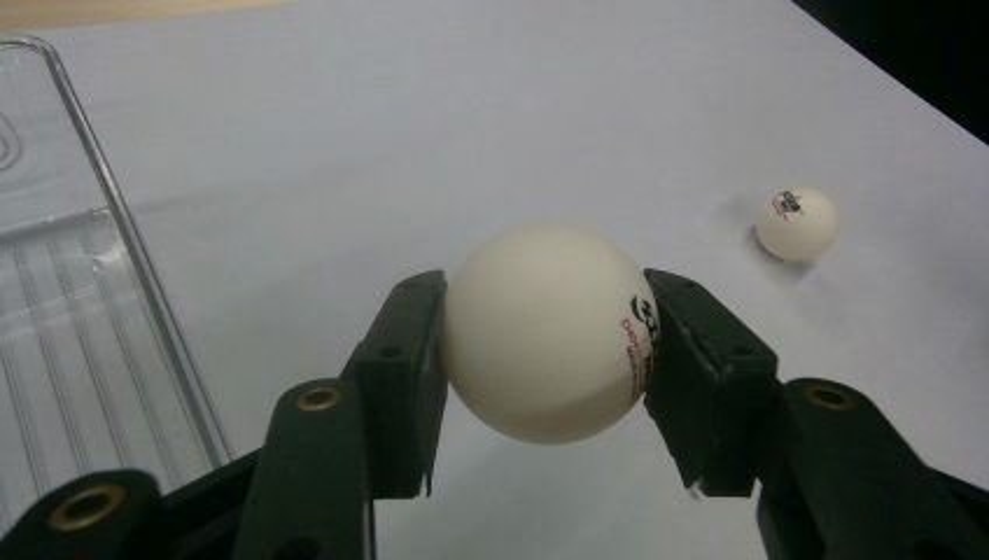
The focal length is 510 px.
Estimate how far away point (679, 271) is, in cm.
26.4
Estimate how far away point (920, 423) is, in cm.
25.0
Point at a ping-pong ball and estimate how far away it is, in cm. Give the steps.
Pixel: (798, 220)
Opposite edges: (797, 190), (797, 260)
Span in the image = 260 - 190 = 70 px
Real span ~ 3.7 cm
Distance = focal length * real span / span in the image = 510 * 3.7 / 70 = 27.0 cm
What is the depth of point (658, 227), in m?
0.28
